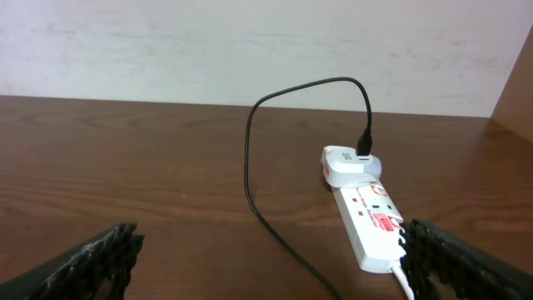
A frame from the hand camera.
gripper lateral delta to the white adapter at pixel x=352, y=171	right by 10.9 centimetres
tool tip to the black plug	28.9 centimetres
